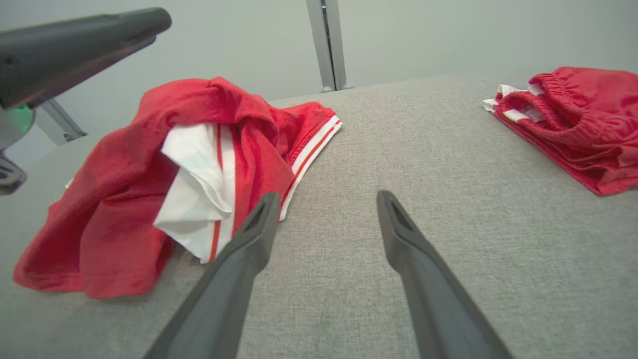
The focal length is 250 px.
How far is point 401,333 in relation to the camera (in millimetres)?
144

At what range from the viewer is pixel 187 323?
0.056 metres

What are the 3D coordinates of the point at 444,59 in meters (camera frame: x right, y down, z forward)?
(0.352, -0.328, 0.670)

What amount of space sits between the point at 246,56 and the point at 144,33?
66.9cm

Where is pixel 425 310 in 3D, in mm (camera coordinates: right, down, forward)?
(28, 35, 64)

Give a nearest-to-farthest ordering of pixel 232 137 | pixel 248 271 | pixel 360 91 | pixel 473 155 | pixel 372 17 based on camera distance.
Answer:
pixel 248 271 < pixel 232 137 < pixel 473 155 < pixel 360 91 < pixel 372 17

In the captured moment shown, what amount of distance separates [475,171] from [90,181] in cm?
31.9

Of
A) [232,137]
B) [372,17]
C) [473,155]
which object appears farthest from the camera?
[372,17]

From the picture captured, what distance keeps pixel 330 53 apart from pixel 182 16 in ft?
1.373

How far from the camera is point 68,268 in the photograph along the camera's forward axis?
207 mm

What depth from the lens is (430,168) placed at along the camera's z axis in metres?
0.226

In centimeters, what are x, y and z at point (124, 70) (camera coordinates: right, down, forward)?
(-62.3, -34.7, 77.1)

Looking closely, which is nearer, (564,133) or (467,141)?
(564,133)

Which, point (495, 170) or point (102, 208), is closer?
point (102, 208)

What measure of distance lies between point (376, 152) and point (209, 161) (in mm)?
160

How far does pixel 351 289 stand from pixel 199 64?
810 mm

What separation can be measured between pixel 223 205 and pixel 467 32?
747 millimetres

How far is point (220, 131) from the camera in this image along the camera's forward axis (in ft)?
0.654

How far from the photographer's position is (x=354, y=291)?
16.3 cm

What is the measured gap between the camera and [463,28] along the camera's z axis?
61.3 cm

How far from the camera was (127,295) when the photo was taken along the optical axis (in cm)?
19.2

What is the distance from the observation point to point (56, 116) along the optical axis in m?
0.845

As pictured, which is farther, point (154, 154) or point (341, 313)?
point (154, 154)
